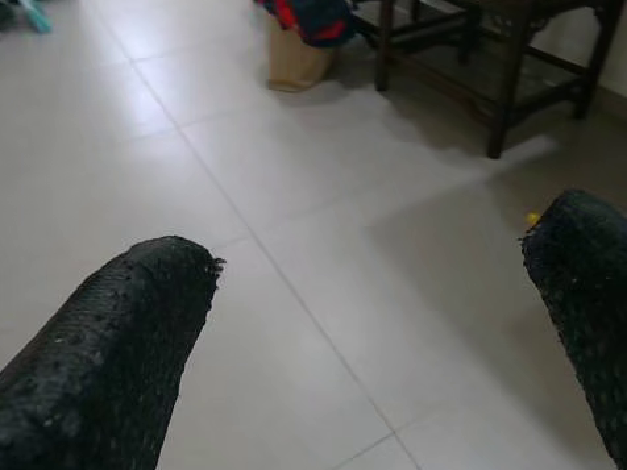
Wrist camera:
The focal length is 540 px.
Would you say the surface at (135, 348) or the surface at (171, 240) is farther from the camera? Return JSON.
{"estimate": "surface at (171, 240)"}
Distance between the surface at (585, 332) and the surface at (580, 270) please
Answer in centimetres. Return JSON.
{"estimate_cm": 1.0}
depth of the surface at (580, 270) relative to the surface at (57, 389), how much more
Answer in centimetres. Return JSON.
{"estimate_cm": 2.4}
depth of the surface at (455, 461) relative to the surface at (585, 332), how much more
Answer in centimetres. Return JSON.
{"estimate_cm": 81.2}
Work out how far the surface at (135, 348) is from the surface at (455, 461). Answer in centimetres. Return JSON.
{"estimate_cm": 93.1}
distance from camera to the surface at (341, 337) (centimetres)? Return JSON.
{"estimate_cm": 105.8}
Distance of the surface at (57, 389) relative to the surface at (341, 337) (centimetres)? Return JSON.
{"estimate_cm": 101.7}
